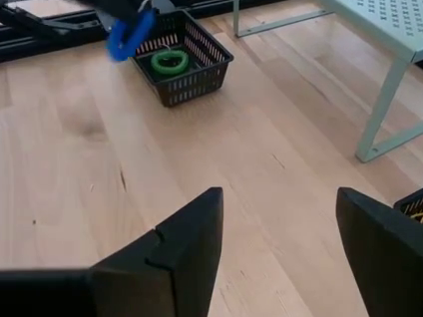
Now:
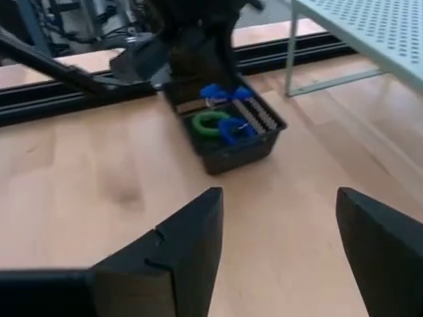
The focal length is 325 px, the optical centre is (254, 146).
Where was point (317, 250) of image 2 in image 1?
[264, 161]
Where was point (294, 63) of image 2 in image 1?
[241, 5]
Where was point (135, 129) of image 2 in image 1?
[91, 70]
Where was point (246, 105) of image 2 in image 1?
[197, 43]
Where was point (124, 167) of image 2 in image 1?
[84, 105]
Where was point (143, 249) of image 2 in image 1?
on the gripper
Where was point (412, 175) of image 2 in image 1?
[346, 100]
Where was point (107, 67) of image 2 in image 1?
[54, 13]
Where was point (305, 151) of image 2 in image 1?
[254, 83]
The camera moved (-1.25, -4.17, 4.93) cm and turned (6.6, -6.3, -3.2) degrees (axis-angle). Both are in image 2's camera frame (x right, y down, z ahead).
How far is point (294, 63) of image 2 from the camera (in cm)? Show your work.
In image 1: (241, 5)
Lens distortion: small
Corrected for the turn = (241, 5) rotated by (-6.6, 6.3, 3.2) degrees = (283, 48)
Parallax in y = 48 - 63 = -15 px
Pixels from centre = 48 - 146 = -98 px
Depth = (focal length * move down - pixels from centre * move ahead) / parallax = (325 * (-4.17) - (-98) * 4.93) / (-15) = (-1355.25 - (-483.14)) / (-15) = -872.11 / (-15) = 58.1 cm
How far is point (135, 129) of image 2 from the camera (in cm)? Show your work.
In image 1: (91, 70)
Lens distortion: small
Corrected for the turn = (91, 70) rotated by (-6.6, 6.3, 3.2) degrees = (139, 104)
Parallax in y = 104 - 129 = -25 px
Pixels from centre = 104 - 146 = -42 px
Depth = (focal length * move down - pixels from centre * move ahead) / parallax = (325 * (-4.17) - (-42) * 4.93) / (-25) = (-1355.25 - (-207.06)) / (-25) = -1148.19 / (-25) = 45.9 cm
